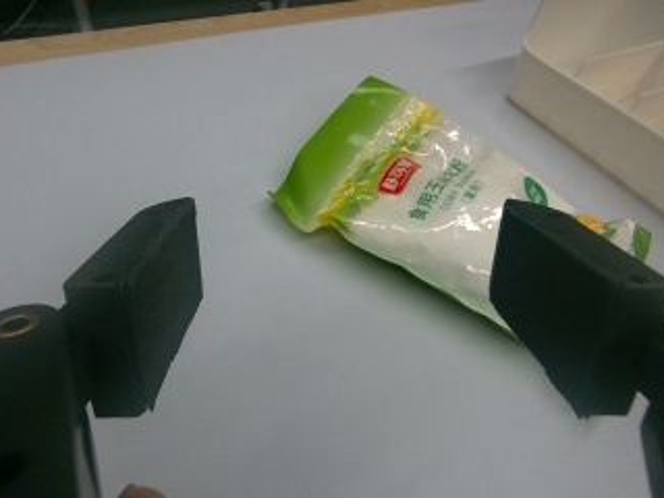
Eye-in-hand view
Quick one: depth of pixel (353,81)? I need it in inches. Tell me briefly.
The estimated depth of pixel (353,81) from the camera is 16.0 in.
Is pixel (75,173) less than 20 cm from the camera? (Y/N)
N
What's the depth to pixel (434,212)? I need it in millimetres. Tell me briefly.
The camera sees pixel (434,212) at a depth of 261 mm.
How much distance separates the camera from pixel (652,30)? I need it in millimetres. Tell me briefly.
From the viewpoint of this photo, pixel (652,30) is 415 mm away.
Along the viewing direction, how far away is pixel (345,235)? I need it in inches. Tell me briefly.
Looking through the camera, pixel (345,235) is about 10.1 in away.
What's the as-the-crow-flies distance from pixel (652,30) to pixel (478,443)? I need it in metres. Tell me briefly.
As the crow flies, pixel (652,30) to pixel (478,443) is 0.419 m.
